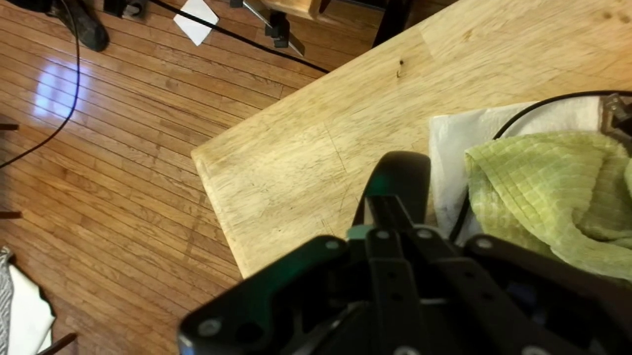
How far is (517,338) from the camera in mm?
73

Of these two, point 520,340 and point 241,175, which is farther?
point 241,175

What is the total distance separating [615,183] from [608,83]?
92 millimetres

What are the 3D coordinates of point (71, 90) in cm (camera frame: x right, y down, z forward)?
(-116.5, -42.1, 171.0)

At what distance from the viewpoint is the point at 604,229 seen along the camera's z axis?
0.886 feet

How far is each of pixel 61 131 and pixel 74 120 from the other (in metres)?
0.099

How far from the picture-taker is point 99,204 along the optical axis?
169.2 centimetres

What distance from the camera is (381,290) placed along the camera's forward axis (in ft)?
0.298

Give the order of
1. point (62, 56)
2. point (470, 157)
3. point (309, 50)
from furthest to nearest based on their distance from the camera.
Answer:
point (62, 56), point (309, 50), point (470, 157)

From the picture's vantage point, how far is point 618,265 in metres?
0.248

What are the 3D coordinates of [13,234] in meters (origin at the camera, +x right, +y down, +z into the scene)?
(-1.593, 0.287, 1.890)

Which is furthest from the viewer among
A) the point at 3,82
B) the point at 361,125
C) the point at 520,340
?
the point at 3,82

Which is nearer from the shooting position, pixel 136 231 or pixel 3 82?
pixel 136 231

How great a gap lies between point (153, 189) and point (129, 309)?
1.920ft

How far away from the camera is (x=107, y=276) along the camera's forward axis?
170.2cm

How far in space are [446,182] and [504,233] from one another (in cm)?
6.9

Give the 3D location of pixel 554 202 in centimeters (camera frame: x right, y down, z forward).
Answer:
(17.7, 1.7, 27.3)

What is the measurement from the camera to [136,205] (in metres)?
1.626

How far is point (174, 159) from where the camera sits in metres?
1.549

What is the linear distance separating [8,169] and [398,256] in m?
2.400

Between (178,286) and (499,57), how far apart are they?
1.574 meters

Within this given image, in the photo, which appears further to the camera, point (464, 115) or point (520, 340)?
point (464, 115)

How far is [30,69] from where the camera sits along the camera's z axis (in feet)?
5.854
